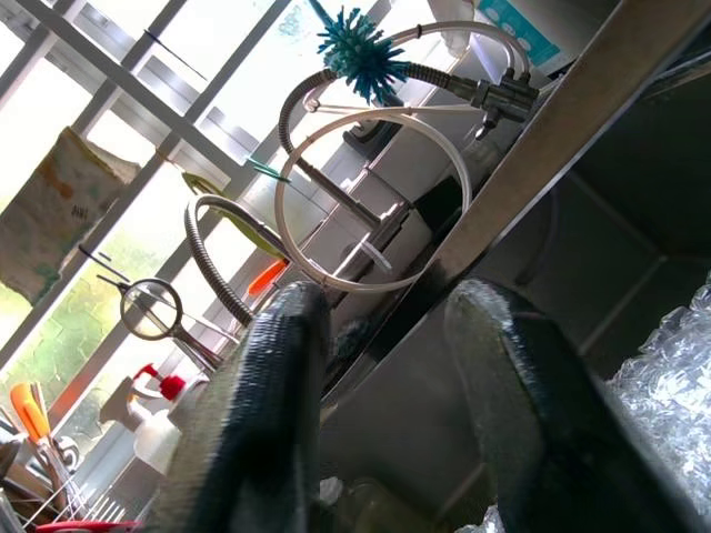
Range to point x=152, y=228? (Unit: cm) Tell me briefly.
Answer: About 60.9 centimetres.
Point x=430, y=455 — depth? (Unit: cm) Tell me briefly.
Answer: 56.4 centimetres, roughly.
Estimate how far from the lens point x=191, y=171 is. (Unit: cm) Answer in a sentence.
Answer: Its depth is about 59.8 centimetres.
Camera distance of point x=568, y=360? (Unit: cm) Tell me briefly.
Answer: Estimated at 6.4 centimetres.
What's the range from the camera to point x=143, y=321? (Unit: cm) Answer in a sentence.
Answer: It's 60.2 centimetres away.
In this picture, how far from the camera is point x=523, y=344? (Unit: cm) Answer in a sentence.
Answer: It's roughly 6.6 centimetres from the lens.
